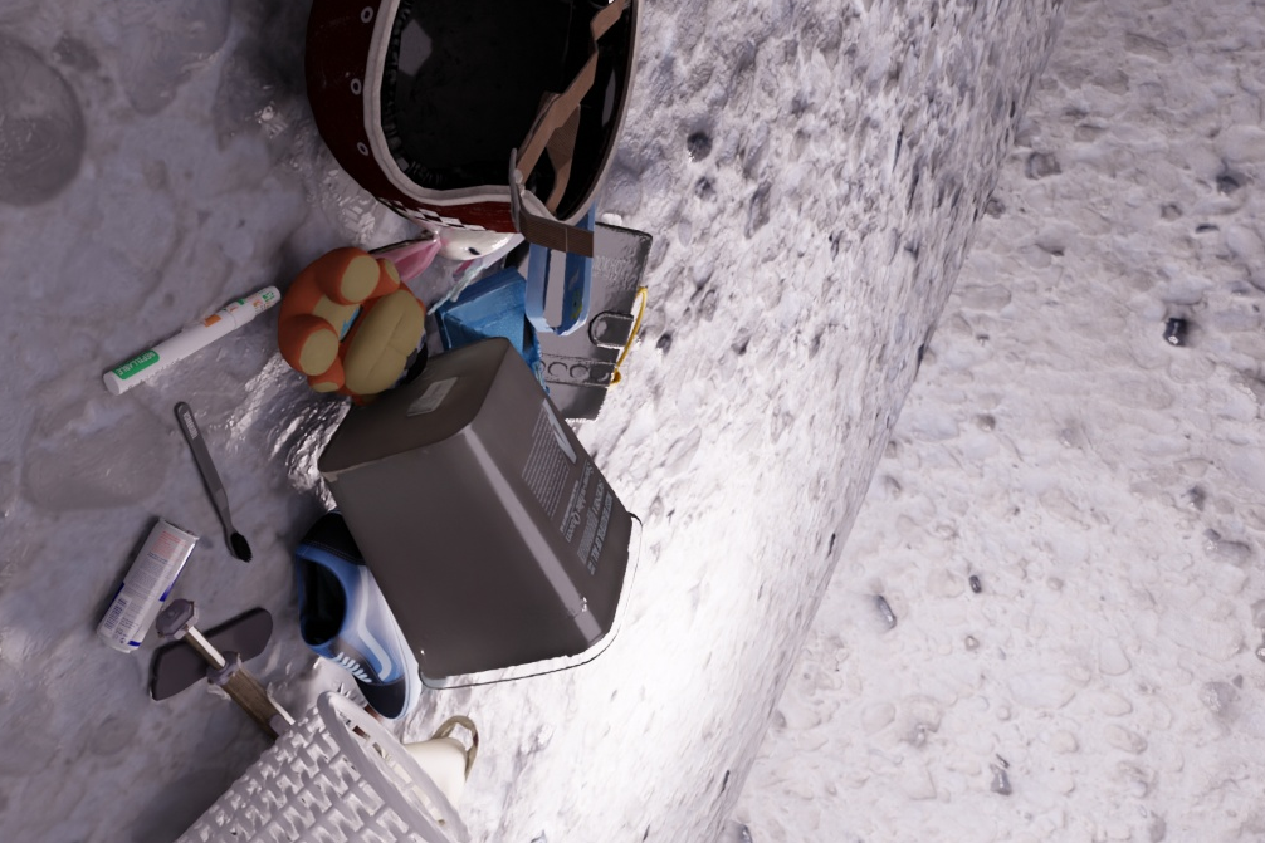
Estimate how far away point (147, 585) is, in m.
0.81
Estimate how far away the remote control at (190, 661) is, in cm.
93.7
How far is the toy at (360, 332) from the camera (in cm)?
88.7
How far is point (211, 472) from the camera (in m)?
0.86
